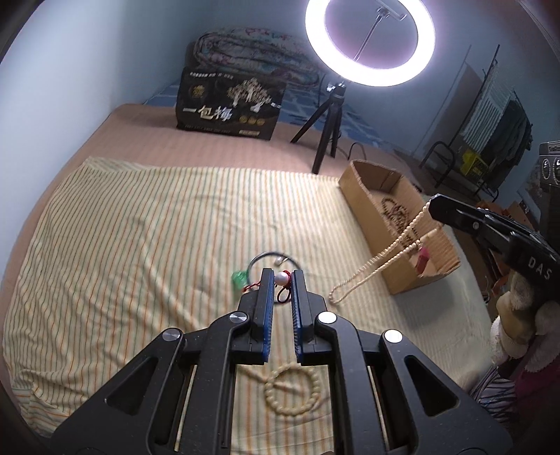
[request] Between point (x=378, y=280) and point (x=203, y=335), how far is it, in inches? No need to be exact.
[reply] Approximately 11in
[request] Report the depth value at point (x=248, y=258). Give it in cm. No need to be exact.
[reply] Approximately 27cm
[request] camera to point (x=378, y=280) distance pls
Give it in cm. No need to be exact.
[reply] Approximately 30cm
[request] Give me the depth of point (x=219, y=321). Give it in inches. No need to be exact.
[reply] Approximately 3in
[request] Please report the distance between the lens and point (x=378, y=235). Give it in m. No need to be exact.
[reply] Approximately 0.31m
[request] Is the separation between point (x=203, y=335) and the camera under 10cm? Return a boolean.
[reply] True
